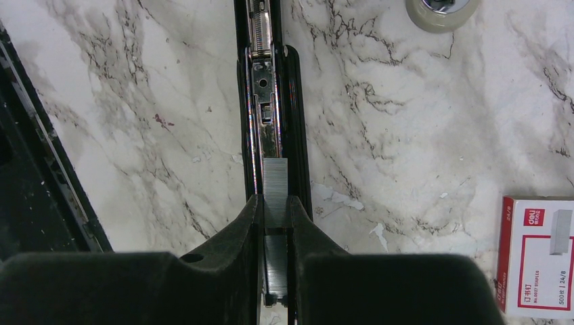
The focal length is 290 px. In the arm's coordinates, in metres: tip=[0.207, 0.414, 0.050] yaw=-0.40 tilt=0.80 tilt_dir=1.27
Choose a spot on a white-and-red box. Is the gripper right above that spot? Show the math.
White-and-red box: pixel (535, 292)
Going straight down, the gripper lands at: (286, 189)
Gap right in the image: about 0.142 m
Gap up in the image: about -0.056 m
Image right, in the arm's axes = (cos(yaw), sin(yaw)) = (cos(-0.40), sin(-0.40)) = (0.921, -0.389)
Image up, in the arm's axes = (-sin(yaw), cos(yaw)) = (0.389, 0.921)
Move = gap right * image right + gap up * image up = 0.142 * (0.921, -0.389) + (-0.056) * (0.389, 0.921) = (0.109, -0.107) m
New position = tip + move = (0.207, 0.414) + (0.109, -0.107) = (0.316, 0.307) m
Length of the move = sqrt(0.109^2 + (-0.107)^2) = 0.153 m
Lined up (within 0.02 m)? 0.153 >= 0.02, so no
